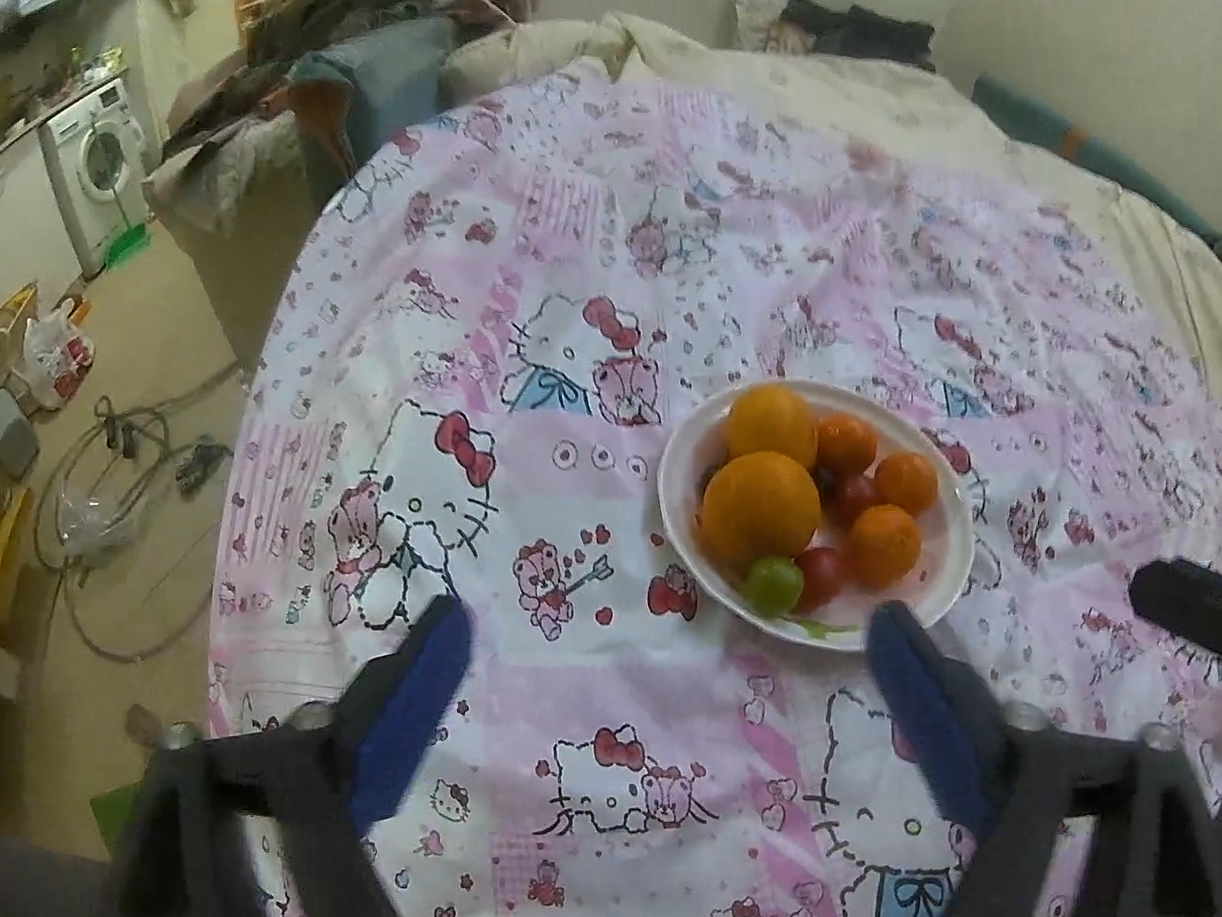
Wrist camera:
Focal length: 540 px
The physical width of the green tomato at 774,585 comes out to 2.8 cm.
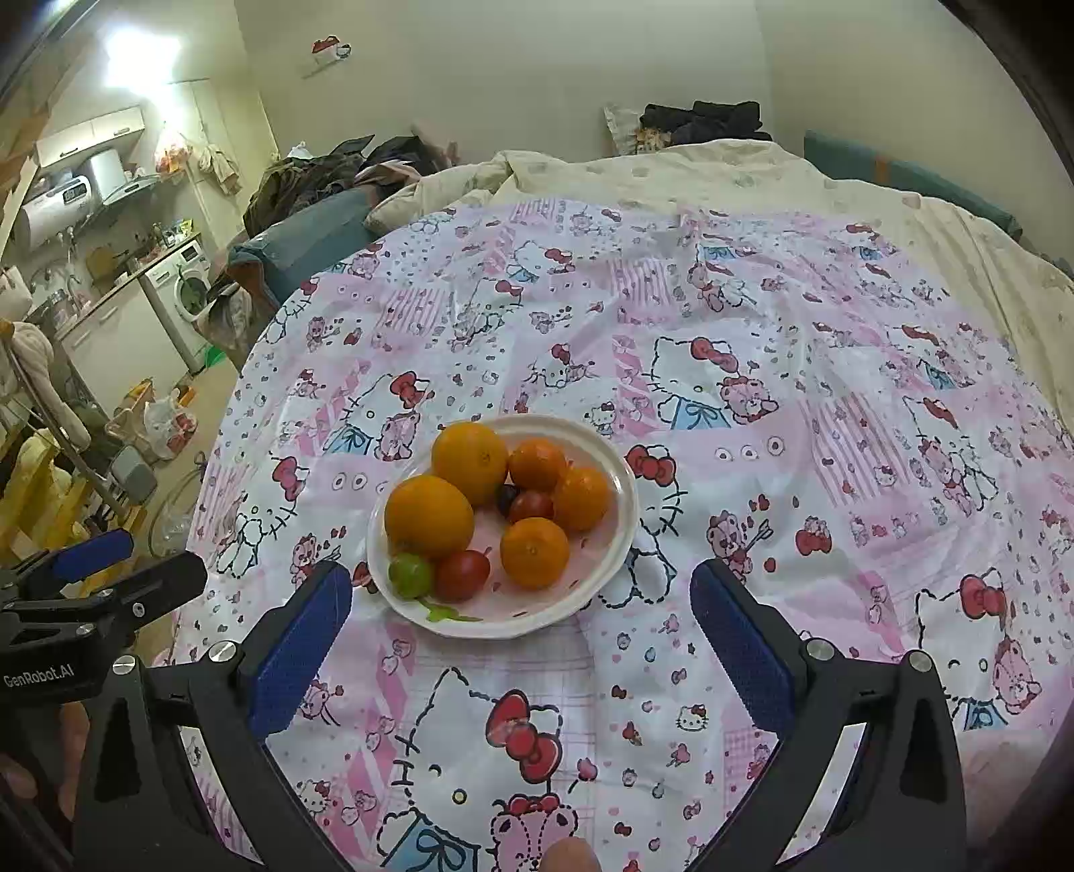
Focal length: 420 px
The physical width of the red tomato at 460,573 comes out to 3.5 cm.
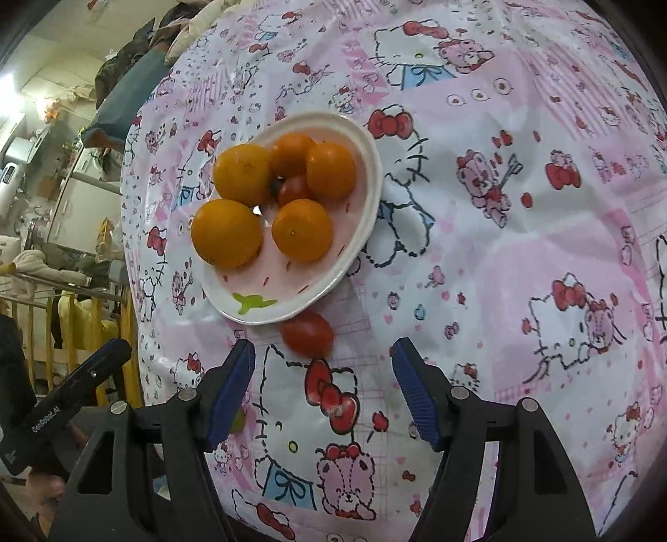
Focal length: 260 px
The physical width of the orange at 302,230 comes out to 4.4 cm.
